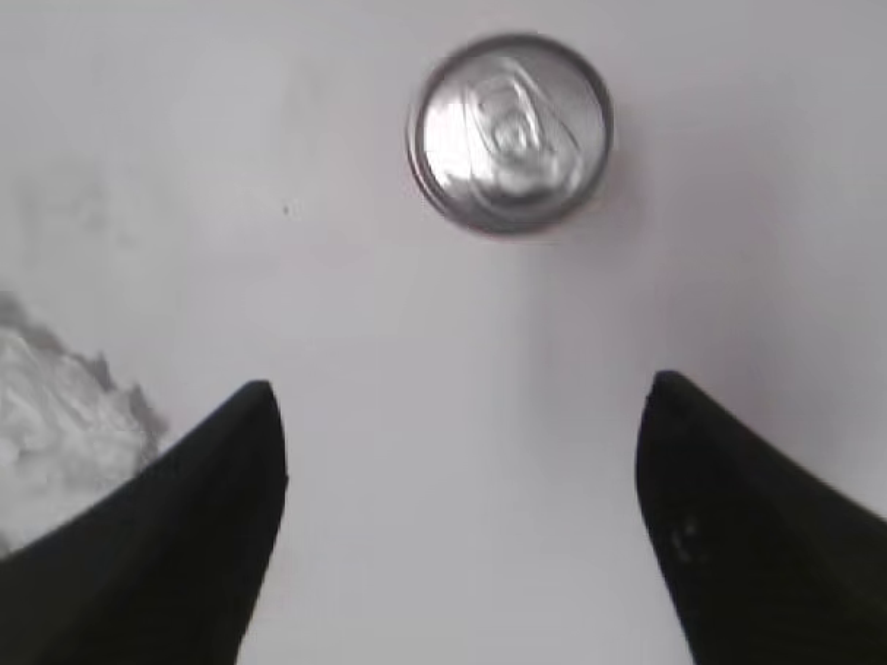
To center the soda can at (510, 130) on the tool axis, the gripper moves 0.014 m right and 0.034 m up.
The axial distance from the jaws to the soda can at (510, 130) is 0.085 m.
